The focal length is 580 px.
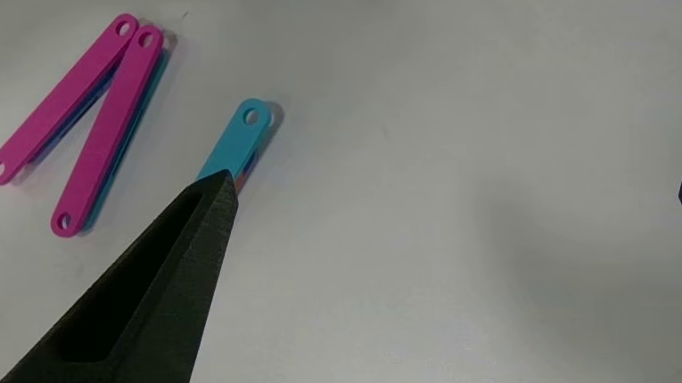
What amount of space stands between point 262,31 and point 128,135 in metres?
0.098

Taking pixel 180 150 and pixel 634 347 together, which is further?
pixel 180 150

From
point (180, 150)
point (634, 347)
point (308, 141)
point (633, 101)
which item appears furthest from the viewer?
point (180, 150)

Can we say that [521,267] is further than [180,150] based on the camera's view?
No

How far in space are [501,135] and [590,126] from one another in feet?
0.134

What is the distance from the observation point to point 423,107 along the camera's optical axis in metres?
0.288

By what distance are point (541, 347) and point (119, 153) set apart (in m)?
0.254

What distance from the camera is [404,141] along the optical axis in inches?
11.32

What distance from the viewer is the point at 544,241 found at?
0.820ft

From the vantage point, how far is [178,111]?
1.130 ft

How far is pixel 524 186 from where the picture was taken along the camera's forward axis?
0.259 metres

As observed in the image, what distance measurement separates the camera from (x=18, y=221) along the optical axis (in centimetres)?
36.9

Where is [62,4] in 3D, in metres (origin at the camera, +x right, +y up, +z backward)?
(-0.177, 0.121, -0.401)

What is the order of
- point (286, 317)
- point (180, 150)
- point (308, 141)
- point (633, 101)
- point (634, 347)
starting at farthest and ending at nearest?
point (180, 150) → point (308, 141) → point (286, 317) → point (633, 101) → point (634, 347)

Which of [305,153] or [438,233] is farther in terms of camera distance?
[305,153]

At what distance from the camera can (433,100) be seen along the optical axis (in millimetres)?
287

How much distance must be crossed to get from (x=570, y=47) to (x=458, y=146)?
0.234 ft

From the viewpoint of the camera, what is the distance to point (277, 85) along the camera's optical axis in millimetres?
324

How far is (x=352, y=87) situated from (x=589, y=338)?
0.169 m

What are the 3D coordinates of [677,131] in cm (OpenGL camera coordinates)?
(14.8, 2.7, -24.0)

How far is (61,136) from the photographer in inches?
14.67

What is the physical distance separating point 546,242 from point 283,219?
13.2 centimetres

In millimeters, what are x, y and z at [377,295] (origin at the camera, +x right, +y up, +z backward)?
(18, -49, -273)
